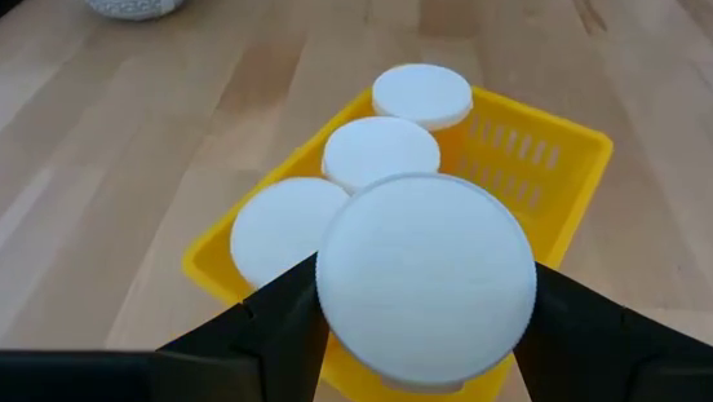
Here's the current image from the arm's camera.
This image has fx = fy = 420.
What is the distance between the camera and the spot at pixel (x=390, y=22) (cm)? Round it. 35 cm
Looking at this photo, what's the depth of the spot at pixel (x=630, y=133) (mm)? 261 mm
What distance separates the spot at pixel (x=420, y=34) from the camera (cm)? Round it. 34 cm
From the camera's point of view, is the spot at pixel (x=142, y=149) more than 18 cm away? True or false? true
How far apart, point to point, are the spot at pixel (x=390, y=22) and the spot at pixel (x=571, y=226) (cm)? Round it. 27 cm
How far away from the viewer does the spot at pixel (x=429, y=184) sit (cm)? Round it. 9 cm
